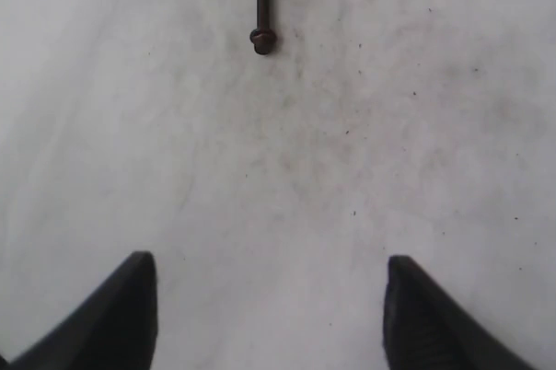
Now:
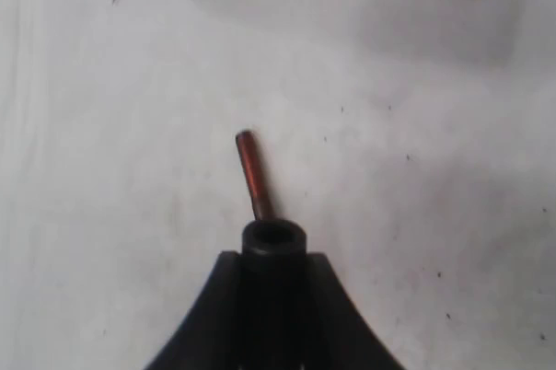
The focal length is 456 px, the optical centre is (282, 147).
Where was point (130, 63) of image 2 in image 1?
out of view
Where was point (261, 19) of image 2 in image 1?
out of view
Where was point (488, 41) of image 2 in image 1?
out of view
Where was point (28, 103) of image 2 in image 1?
out of view
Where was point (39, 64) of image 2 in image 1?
out of view
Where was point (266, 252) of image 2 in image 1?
moved
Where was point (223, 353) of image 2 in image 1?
on the gripper
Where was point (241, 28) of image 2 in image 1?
out of view
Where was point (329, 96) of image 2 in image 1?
out of view
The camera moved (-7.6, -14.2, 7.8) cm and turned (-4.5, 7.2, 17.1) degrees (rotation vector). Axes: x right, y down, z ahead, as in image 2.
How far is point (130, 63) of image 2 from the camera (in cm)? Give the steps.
Same point in image 1: out of view, so can't triangulate
Estimated depth ≈ 25.3 cm
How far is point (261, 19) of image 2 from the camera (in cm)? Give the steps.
Same point in image 1: out of view, so can't triangulate
Estimated depth ≈ 22.6 cm
